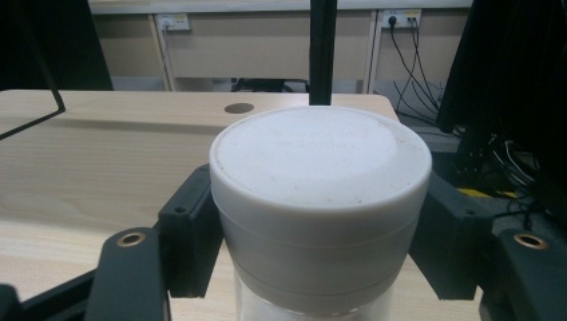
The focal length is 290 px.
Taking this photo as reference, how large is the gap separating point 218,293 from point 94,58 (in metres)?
1.555

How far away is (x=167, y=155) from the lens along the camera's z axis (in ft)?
1.047

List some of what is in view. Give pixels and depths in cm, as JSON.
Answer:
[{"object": "white jar", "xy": [320, 201], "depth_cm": 5.8}]

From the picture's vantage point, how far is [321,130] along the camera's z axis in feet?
0.269

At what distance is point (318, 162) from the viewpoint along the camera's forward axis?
0.227 feet

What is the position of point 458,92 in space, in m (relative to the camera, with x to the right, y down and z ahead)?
(0.739, -0.287, 1.225)

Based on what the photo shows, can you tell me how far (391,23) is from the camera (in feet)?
4.738

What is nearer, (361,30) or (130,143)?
(130,143)

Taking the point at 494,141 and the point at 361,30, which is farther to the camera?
the point at 361,30

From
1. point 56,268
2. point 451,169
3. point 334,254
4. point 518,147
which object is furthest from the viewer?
point 451,169

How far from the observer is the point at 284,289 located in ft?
0.225

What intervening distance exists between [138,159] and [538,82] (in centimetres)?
132.8

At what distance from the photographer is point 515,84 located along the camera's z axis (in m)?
1.128

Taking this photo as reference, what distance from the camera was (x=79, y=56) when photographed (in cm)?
136.0

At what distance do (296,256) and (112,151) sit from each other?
0.337 metres

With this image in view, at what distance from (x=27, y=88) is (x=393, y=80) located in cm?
184.1

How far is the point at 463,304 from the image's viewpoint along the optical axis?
158mm

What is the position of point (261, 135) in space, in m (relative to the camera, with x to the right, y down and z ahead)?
(-0.006, -0.007, 0.081)
